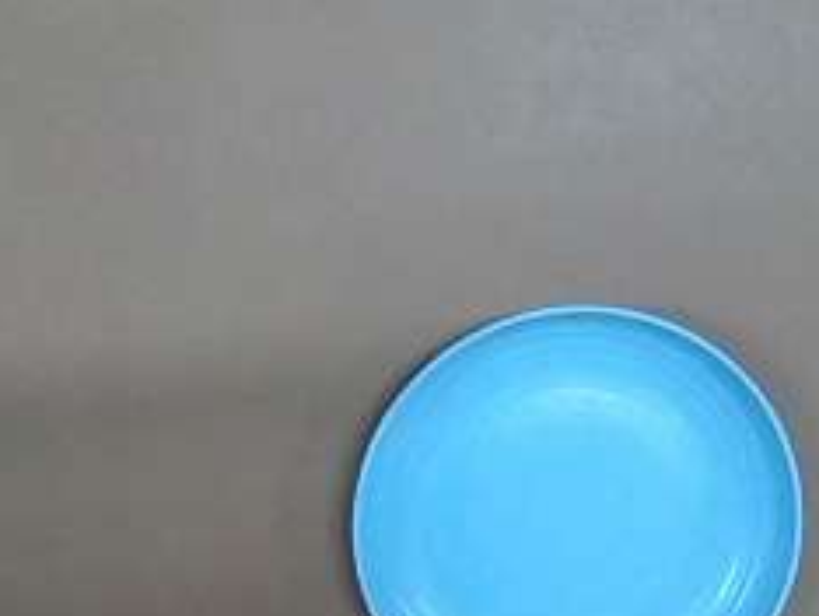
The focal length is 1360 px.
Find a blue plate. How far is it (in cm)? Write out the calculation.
Location: (582, 488)
Opposite edges: (355, 521), (803, 521)
Apparent span = 803 - 355 = 448 px
Actual span: about 19.7 cm
Distance = focal length * actual span / apparent span = 1360 * 19.7 / 448 = 59.8 cm
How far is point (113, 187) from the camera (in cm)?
58.4
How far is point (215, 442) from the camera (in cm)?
60.9
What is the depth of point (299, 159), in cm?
58.2
